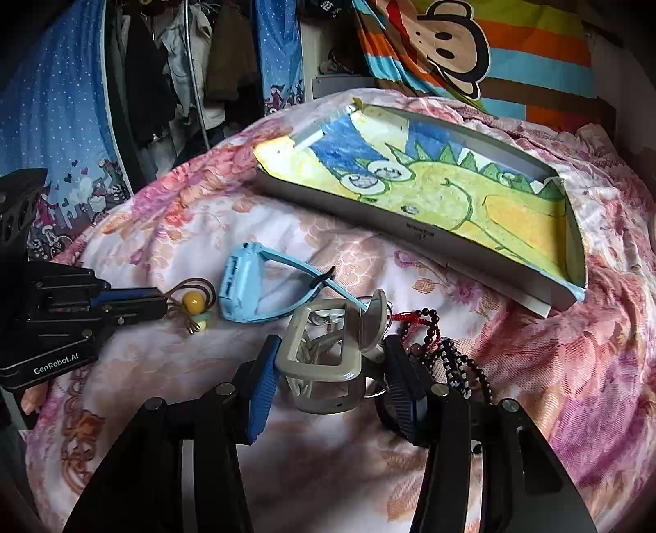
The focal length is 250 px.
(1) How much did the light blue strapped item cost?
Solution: Can't tell from the photo
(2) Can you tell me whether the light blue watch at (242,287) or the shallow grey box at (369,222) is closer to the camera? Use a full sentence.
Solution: Between the light blue watch at (242,287) and the shallow grey box at (369,222), the one more in the foreground is the light blue watch.
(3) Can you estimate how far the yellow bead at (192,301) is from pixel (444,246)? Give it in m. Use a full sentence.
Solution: A string stretched from pixel (444,246) to the yellow bead at (192,301) would measure 0.193 m.
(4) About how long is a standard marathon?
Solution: About 42 kilometres
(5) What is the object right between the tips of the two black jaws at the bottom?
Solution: It is a greyish-green plastic hair claw clip.
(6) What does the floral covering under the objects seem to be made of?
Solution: Fabric
